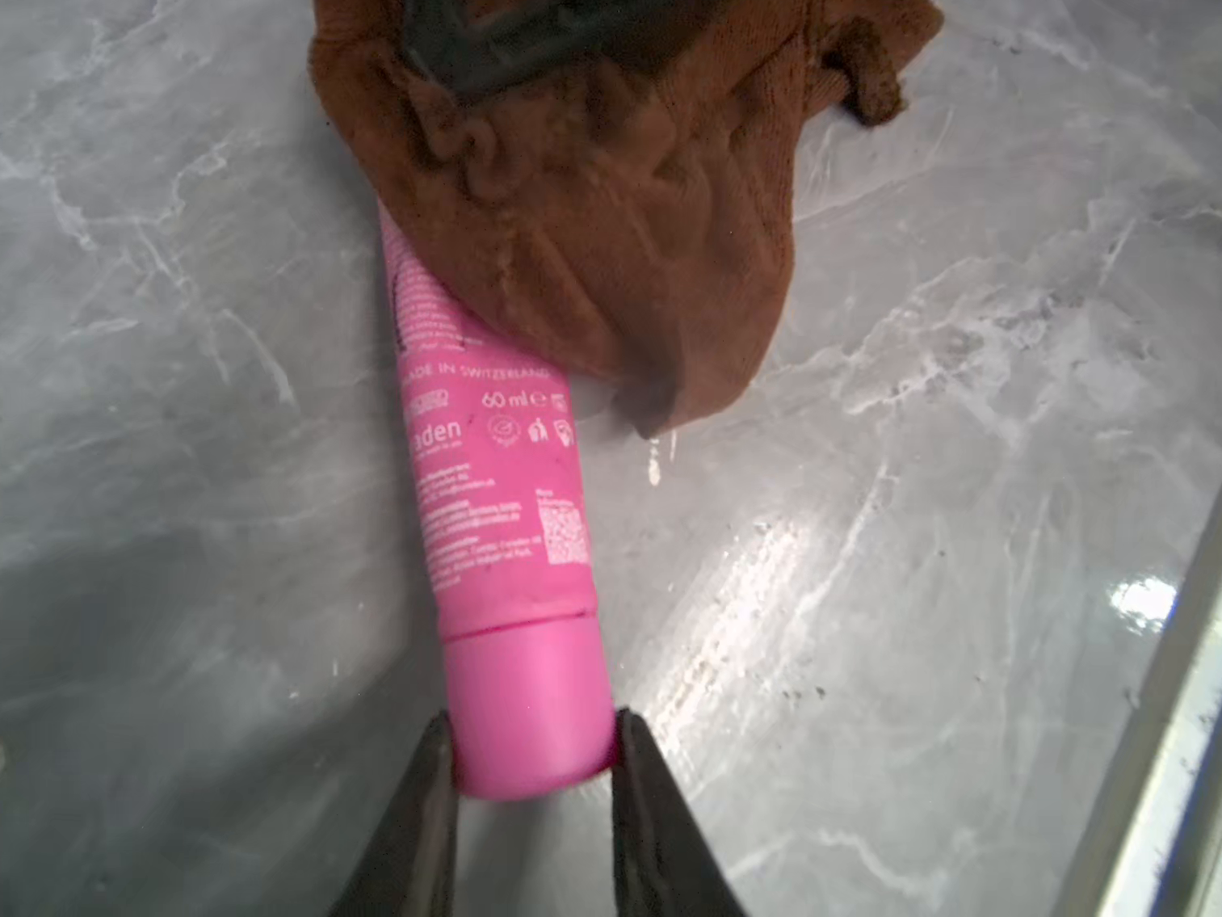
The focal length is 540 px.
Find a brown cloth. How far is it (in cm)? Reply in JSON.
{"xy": [590, 201], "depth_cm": 10.3}
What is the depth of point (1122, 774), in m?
0.130
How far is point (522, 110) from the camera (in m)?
0.105
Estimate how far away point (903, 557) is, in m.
0.135
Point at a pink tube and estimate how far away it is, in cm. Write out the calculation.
Pixel: (488, 403)
Endpoints: (419, 507), (580, 483)
Size in pixels = sqrt((580 - 419)^2 + (507 - 483)^2) = 163 px
Physical size: about 3.1 cm
Depth = focal length * physical size / size in pixels = 540 * 3.1 / 163 = 10.3 cm
